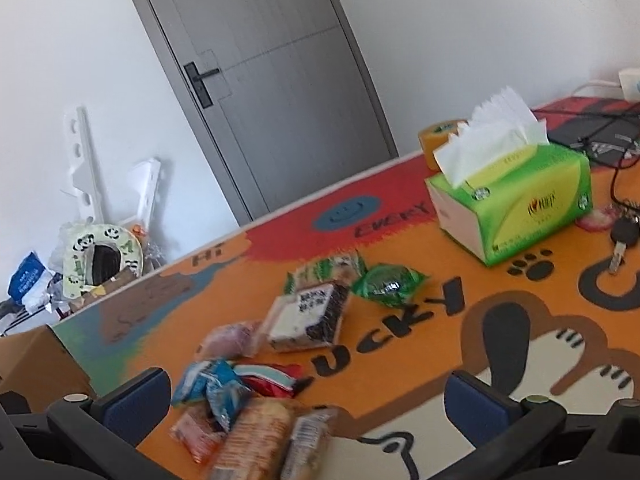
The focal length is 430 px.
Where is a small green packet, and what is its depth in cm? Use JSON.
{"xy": [390, 286], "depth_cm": 33.0}
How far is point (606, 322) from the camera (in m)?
0.235
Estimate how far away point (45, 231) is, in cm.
190.4
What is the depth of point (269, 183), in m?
2.034
